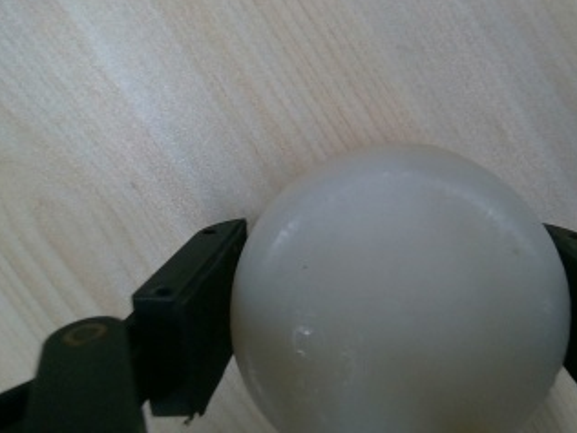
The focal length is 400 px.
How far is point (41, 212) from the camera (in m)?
0.102
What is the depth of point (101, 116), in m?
0.099
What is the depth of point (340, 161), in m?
0.075
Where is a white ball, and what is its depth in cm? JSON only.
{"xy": [402, 300], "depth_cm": 7.0}
